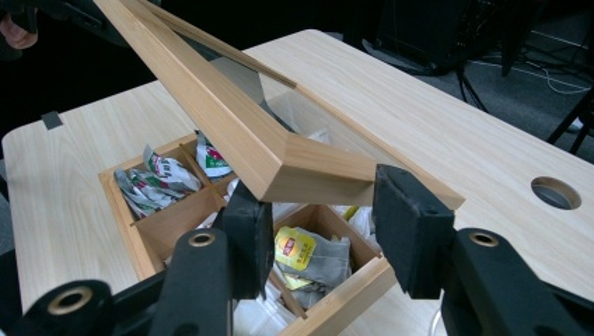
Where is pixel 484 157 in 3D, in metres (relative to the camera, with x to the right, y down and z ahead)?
(0.246, -0.013, 0.397)

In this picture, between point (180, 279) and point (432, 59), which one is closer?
point (180, 279)

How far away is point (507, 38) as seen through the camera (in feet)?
5.213

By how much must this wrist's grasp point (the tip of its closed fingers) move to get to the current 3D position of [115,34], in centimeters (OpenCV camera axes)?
(-13.4, -9.9, 9.6)

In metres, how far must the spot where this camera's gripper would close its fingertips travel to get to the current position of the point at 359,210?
0.154

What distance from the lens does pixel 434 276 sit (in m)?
0.074

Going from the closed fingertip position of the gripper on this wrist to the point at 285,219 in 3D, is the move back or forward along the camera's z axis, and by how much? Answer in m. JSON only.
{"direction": "forward", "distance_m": 0.135}

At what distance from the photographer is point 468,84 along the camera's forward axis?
160.4cm

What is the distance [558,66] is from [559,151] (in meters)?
1.828

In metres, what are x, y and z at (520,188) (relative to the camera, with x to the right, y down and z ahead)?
(0.267, 0.025, 0.360)

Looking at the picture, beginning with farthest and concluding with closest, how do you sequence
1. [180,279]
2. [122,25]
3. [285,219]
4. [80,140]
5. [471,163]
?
[80,140] → [471,163] → [285,219] → [122,25] → [180,279]

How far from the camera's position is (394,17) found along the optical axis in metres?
1.639

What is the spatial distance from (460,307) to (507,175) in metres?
0.383

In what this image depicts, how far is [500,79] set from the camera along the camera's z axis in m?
1.667

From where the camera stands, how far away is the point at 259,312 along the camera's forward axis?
0.695ft

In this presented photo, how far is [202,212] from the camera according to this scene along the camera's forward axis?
0.930 feet

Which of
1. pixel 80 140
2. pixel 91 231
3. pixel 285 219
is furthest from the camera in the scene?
pixel 80 140

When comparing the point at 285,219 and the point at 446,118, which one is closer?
the point at 285,219

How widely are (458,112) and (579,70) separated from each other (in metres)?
1.871

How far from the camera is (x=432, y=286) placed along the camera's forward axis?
7.5 cm

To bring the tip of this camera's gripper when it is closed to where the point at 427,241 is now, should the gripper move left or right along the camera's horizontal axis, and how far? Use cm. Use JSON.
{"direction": "right", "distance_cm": 2.2}

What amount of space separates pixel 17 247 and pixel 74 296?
0.371m

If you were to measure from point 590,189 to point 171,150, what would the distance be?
478mm

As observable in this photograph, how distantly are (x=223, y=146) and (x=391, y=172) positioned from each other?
0.168 feet

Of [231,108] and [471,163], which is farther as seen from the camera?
[471,163]

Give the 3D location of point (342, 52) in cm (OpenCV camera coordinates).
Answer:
(9.2, -22.9, 60.4)

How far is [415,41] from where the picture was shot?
5.413 ft
